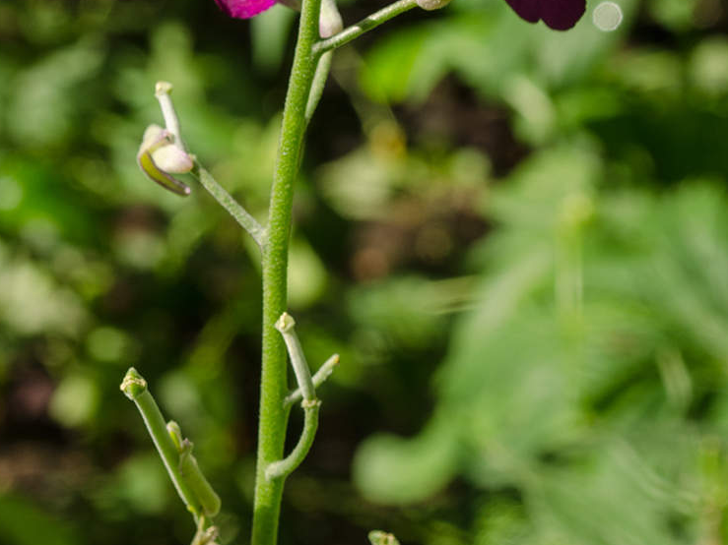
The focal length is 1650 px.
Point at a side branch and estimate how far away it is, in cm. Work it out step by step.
Position in the image: (202, 169)
Edge pixels: (157, 82), (257, 244)
Size in the image = sqrt((257 - 157)^2 + (244 - 82)^2) = 190 px
Real size: about 1.8 cm
Depth = focal length * real size / size in the image = 1650 * 1.8 / 190 = 15.6 cm
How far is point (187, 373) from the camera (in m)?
0.445
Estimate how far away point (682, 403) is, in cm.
29.9
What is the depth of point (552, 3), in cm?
15.9
